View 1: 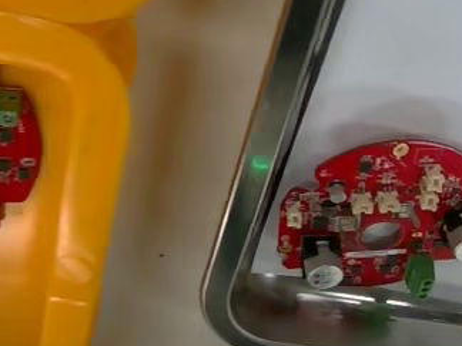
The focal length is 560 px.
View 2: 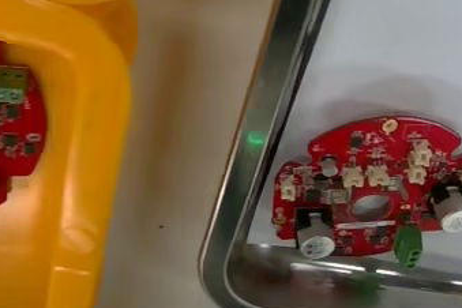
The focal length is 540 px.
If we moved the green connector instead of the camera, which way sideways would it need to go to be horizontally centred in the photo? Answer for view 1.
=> Left
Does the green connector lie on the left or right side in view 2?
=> Right
